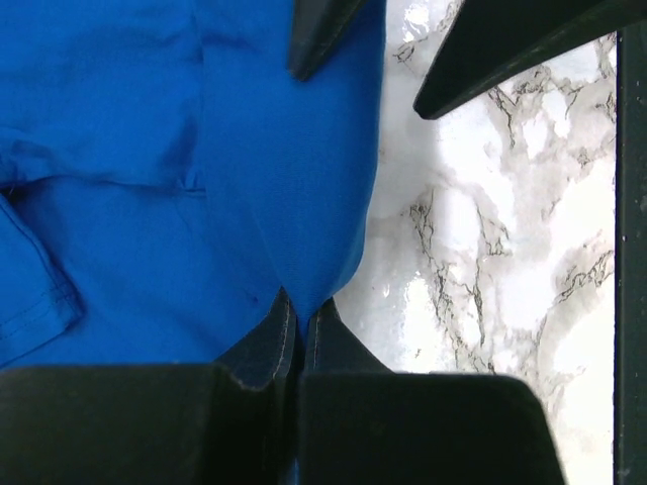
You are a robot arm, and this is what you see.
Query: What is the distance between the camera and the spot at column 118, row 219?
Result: 20.4 cm
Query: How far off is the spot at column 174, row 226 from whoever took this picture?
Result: 20.5 cm
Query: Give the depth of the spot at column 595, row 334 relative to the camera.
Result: 22.1 cm
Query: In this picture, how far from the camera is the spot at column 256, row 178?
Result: 13.2 cm
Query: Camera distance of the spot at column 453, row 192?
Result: 22.0 cm
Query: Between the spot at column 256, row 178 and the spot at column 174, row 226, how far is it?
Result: 9.3 cm
